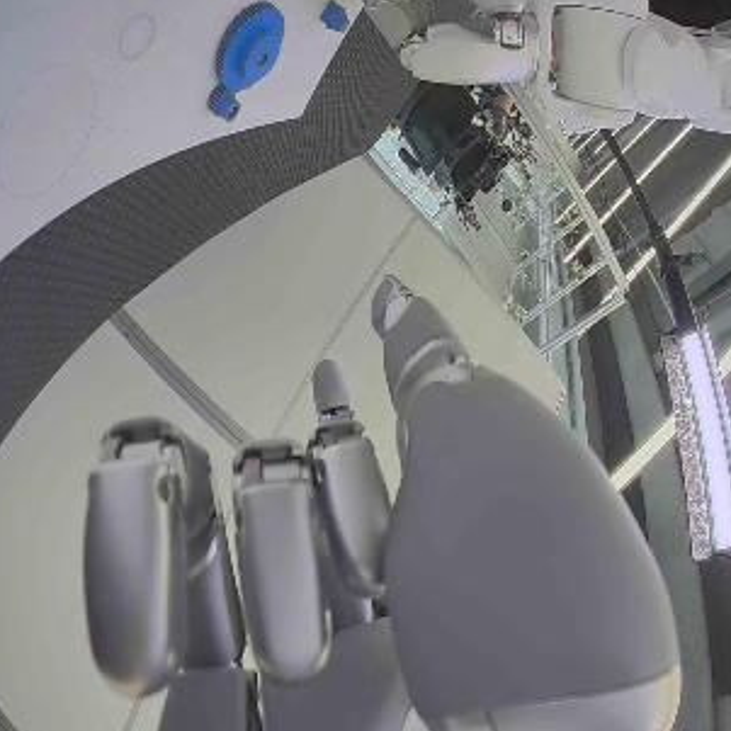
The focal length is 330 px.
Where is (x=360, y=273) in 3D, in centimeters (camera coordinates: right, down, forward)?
(-2.3, -28.5, 126.5)

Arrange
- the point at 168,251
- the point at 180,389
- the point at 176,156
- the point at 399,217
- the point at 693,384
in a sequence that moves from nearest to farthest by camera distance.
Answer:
the point at 176,156, the point at 168,251, the point at 693,384, the point at 180,389, the point at 399,217

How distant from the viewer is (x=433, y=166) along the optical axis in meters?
1.71

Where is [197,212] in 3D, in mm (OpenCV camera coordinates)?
(-181, -132, 324)

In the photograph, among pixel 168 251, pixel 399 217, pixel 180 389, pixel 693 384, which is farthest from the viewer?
pixel 399 217

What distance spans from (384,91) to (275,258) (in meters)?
0.64

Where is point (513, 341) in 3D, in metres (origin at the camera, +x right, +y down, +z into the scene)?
(0.681, -0.102, 1.422)

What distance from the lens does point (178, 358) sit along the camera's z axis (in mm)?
827

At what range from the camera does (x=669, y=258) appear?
19.94 inches

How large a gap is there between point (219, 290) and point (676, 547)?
268.5 cm

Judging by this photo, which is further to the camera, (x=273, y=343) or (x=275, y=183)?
(x=273, y=343)

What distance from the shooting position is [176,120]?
0.20 meters

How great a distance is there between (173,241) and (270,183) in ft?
0.56

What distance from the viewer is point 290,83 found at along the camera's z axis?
0.954 feet

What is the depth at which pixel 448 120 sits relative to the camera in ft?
5.29

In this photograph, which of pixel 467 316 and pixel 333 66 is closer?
pixel 333 66

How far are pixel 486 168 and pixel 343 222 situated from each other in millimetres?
1205

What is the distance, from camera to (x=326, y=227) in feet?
3.84

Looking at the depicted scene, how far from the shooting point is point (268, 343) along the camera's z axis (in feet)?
3.33

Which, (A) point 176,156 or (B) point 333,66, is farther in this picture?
(B) point 333,66

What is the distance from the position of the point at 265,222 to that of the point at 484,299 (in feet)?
3.06

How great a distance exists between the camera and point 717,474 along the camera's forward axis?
339 mm
